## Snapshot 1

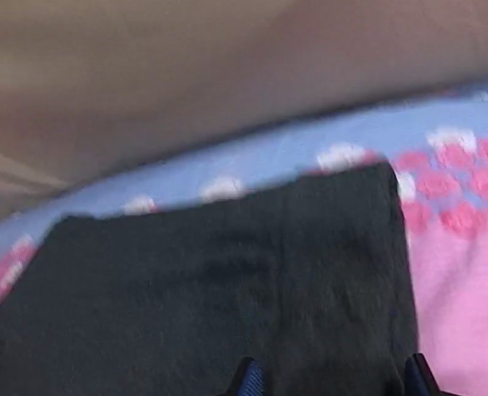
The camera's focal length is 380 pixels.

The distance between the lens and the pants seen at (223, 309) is 7.1 inches.
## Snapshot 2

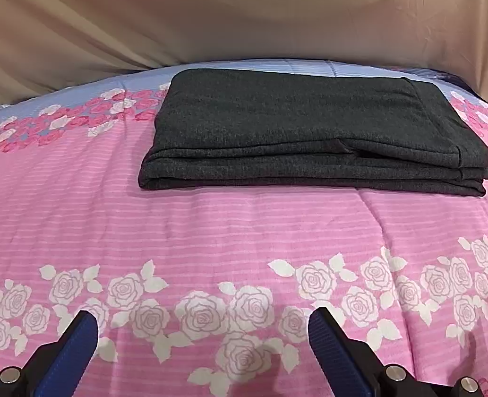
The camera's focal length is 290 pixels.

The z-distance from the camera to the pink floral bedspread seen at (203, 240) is 6.8 inches.
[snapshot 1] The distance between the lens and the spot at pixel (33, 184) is 19.1 inches.
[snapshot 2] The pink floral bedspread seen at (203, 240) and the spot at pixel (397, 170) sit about 6.0 inches from each other.
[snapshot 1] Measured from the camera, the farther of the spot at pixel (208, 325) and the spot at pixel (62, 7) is the spot at pixel (62, 7).
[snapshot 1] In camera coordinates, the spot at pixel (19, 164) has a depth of 17.8 inches.
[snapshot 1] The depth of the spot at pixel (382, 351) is 4.8 inches.
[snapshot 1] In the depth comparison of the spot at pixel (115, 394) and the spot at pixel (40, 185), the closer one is the spot at pixel (115, 394).
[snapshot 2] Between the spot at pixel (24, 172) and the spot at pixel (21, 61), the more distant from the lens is the spot at pixel (21, 61).
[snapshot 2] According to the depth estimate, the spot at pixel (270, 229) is 7.1 inches from the camera.
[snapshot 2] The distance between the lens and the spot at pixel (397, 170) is 7.9 inches.
